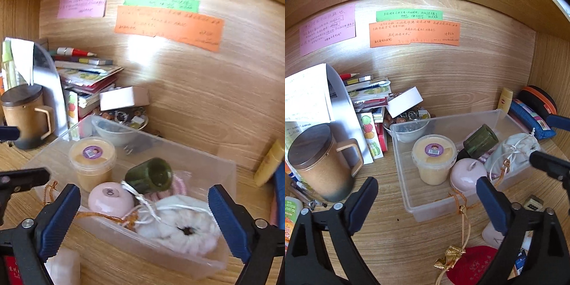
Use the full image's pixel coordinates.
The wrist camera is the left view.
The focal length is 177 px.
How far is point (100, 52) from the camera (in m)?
0.349
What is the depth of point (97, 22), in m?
0.311
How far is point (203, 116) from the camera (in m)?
0.334
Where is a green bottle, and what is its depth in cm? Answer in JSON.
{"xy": [150, 176], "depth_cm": 19.5}
